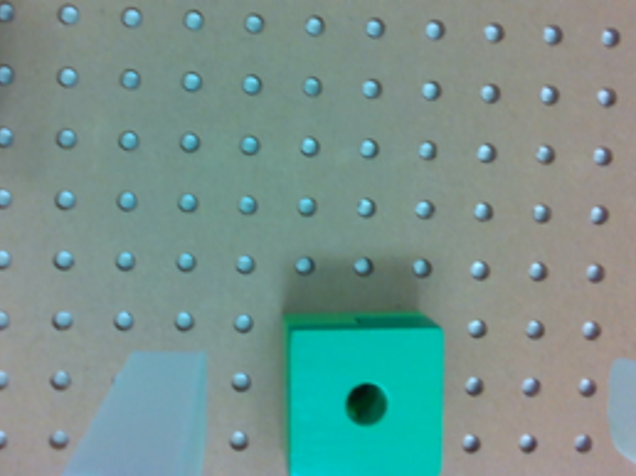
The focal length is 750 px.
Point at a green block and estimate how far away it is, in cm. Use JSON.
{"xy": [363, 371], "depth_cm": 29.6}
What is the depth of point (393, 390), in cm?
29.7
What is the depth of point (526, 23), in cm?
32.3
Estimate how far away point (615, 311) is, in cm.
33.4
